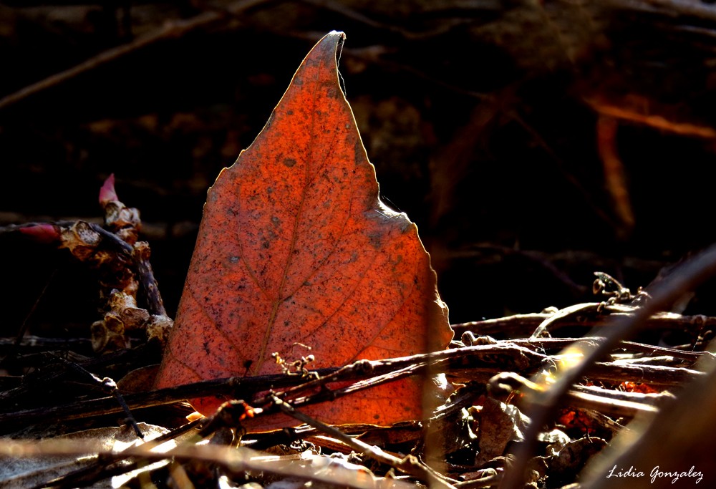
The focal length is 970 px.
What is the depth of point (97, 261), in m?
0.18
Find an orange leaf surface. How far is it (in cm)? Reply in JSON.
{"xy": [305, 260], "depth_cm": 16.8}
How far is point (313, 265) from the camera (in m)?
0.17
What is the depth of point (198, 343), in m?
0.17
